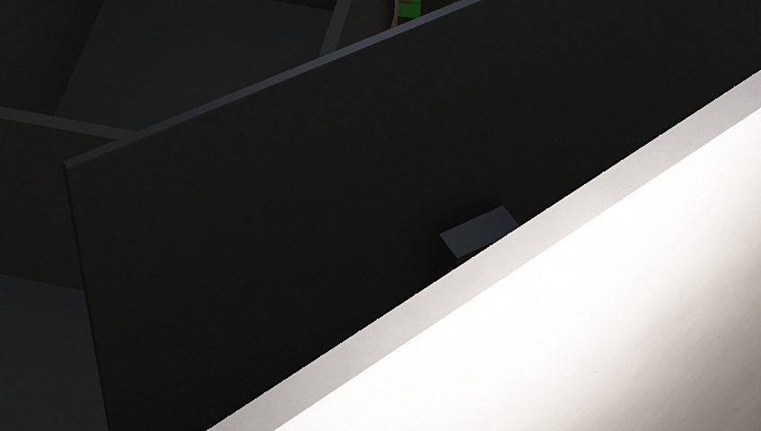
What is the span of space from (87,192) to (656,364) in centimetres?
37.7

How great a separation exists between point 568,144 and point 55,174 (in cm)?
44.0

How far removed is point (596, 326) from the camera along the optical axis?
3.503ft

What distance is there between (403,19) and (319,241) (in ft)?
1.926

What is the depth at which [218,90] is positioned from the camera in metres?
1.783

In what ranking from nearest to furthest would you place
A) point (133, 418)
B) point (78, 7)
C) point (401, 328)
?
point (401, 328)
point (133, 418)
point (78, 7)

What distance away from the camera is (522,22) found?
1200mm

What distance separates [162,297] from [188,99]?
0.593m

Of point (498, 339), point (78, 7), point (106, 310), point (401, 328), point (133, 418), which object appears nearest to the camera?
point (401, 328)

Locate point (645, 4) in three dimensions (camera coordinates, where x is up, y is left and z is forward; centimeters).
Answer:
(14.5, -18.2, 126.0)

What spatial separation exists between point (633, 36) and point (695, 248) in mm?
238

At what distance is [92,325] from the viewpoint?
1.192m

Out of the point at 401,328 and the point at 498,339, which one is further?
the point at 498,339

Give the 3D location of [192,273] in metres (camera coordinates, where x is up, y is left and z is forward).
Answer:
(-0.038, 0.123, 1.206)

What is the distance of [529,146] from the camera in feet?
4.304

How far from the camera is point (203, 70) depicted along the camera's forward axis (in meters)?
1.799

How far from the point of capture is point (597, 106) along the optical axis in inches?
52.02

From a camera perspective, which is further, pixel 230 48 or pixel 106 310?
pixel 230 48

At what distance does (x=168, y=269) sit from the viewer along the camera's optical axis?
46.80 inches

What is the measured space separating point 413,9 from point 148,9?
0.272 meters

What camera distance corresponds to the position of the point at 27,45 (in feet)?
5.388

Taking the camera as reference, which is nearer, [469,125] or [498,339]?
[498,339]

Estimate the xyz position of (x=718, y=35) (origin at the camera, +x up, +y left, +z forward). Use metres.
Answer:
(0.131, -0.246, 1.339)
